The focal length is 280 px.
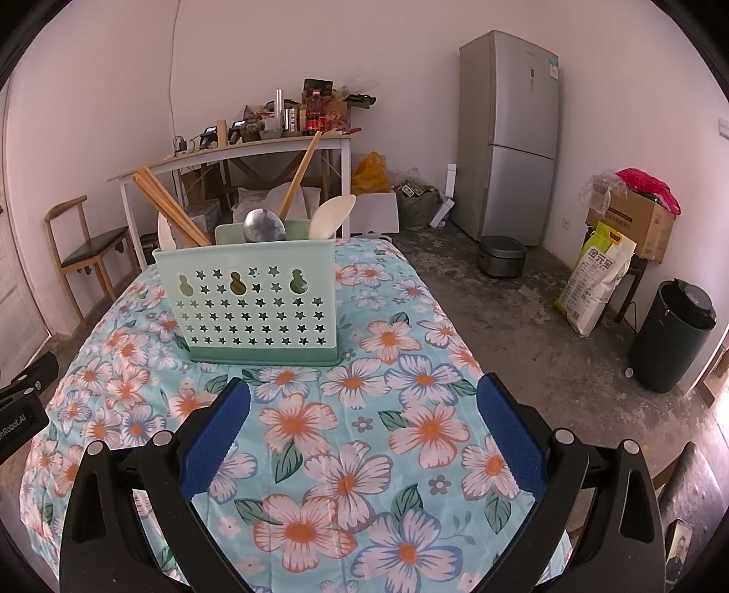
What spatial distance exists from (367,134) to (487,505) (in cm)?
230.2

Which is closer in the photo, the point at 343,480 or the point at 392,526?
the point at 392,526

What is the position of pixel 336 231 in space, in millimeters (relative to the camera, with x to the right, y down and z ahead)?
(-20, -56, 219)

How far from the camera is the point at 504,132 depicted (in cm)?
142.1

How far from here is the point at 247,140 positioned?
1138 millimetres

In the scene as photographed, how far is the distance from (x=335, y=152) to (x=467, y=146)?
1.003 meters

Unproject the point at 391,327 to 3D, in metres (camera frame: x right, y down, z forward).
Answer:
(0.037, 0.030, 0.334)

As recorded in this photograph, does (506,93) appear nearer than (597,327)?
No

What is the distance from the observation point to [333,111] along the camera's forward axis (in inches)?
60.64

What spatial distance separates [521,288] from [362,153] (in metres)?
1.537

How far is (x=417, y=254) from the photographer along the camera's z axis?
173.2 centimetres

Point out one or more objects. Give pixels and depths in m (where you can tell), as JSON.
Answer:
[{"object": "silver fridge", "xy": [510, 132], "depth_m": 1.417}, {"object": "dark rice cooker", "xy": [500, 256], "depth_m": 1.391}, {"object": "floral desk", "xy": [365, 456], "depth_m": 0.203}, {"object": "green utensil caddy", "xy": [248, 304], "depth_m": 0.252}, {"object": "yellow sack", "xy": [594, 283], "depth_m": 0.950}, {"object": "black bin", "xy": [671, 335]}]

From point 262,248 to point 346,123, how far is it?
1.883 m

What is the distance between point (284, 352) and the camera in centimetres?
28.7

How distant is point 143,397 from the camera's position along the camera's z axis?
22.2 cm

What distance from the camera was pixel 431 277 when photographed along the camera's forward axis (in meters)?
1.482

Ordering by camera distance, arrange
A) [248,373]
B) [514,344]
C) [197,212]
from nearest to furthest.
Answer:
[248,373] → [514,344] → [197,212]

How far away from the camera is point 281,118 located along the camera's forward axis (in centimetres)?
120.8
